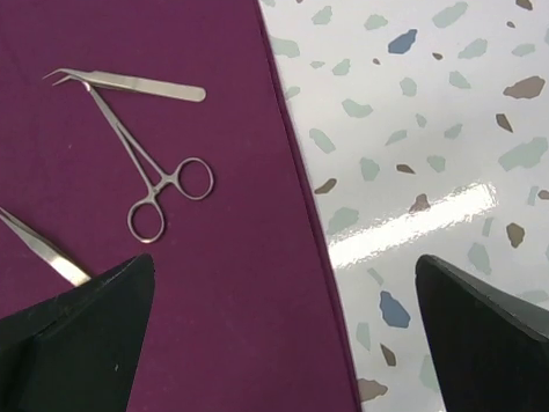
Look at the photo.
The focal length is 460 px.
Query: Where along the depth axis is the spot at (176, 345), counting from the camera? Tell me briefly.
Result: Relative to the camera, the spot at (176, 345) sits at a depth of 266 millimetres.
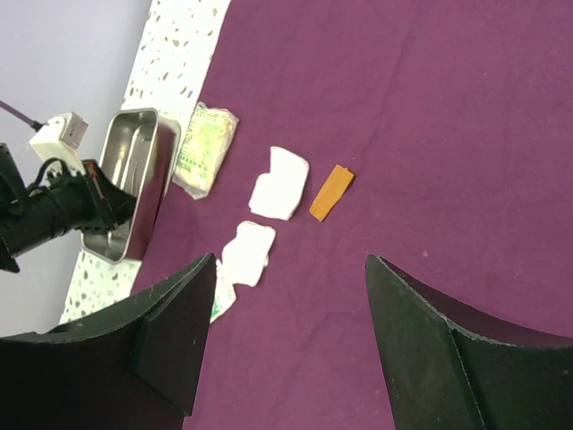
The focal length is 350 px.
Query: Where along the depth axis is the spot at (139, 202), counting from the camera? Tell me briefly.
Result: Relative to the camera, the spot at (139, 202) sits at a depth of 496 millimetres.
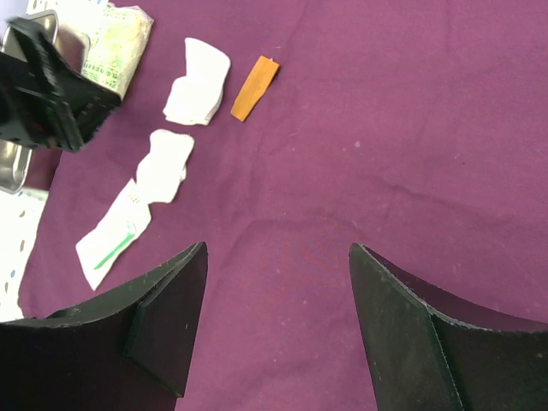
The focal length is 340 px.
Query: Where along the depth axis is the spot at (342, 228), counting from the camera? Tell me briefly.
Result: Relative to the camera, the spot at (342, 228) sits at a depth of 242 millimetres.
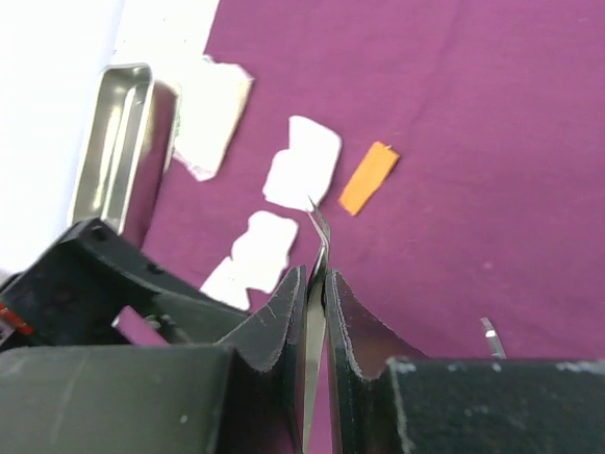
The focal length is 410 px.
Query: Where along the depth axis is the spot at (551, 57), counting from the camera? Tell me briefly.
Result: Relative to the camera, the spot at (551, 57) sits at a depth of 239 millimetres.
